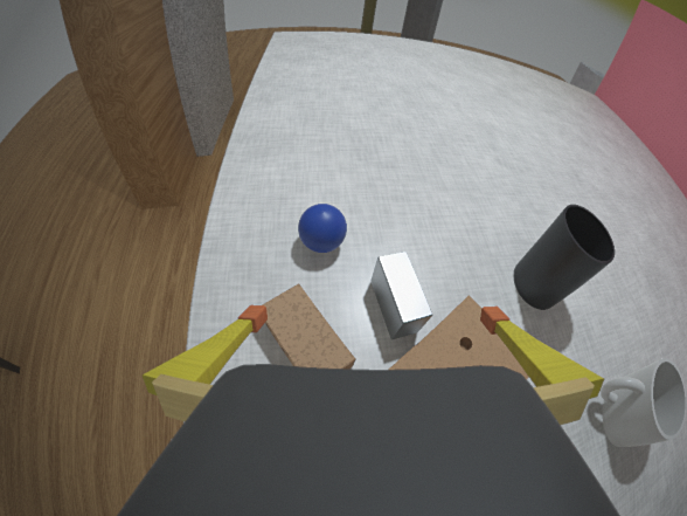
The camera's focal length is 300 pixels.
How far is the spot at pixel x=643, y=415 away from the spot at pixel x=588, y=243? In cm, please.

roughly 16.2 cm

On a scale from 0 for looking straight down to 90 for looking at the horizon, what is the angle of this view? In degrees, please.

roughly 33 deg

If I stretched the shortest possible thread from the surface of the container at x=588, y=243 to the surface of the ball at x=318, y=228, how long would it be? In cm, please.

roughly 16.1 cm

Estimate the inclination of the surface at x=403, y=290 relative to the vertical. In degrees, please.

roughly 90 deg

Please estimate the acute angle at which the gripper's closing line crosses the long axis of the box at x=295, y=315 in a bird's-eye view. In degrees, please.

roughly 50 deg

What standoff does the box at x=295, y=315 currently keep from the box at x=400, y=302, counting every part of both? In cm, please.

roughly 3.5 cm

